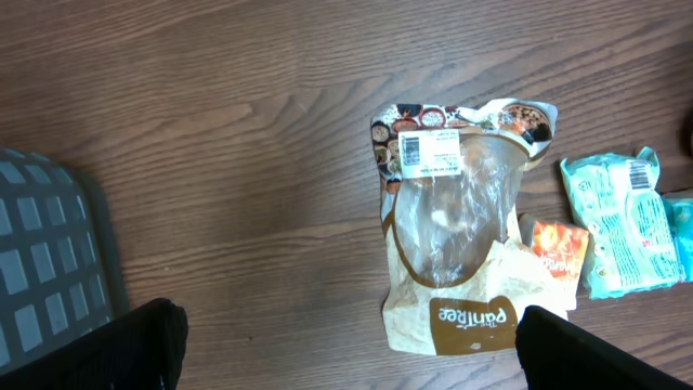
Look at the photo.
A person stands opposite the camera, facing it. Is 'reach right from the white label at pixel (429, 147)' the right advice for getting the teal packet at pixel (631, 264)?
no
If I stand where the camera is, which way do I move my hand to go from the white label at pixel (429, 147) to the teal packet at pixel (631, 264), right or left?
right
